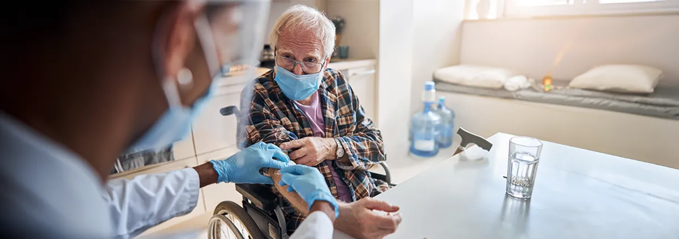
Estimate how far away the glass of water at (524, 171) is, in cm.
92.7
